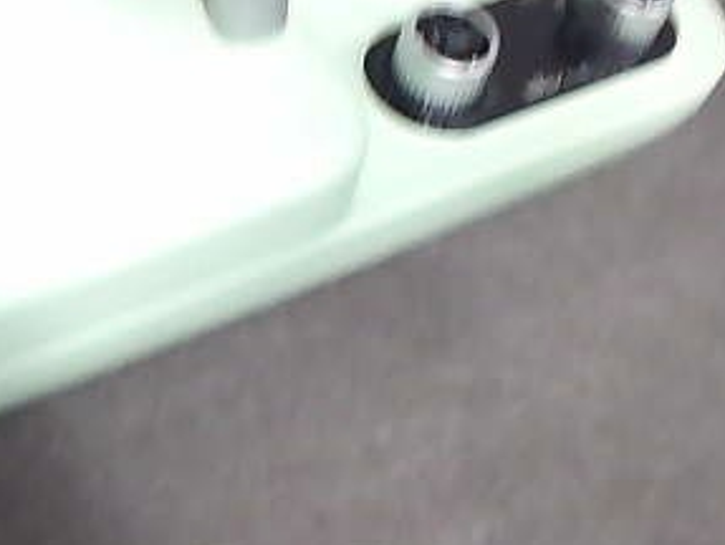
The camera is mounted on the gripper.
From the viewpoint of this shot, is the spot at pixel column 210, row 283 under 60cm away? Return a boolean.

True

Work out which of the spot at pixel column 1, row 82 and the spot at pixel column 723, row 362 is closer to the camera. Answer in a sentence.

The nearer one is the spot at pixel column 1, row 82.

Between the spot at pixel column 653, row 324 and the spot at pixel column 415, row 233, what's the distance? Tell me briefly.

11.3cm or so.

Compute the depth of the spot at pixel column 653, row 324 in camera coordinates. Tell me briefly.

44.2cm.

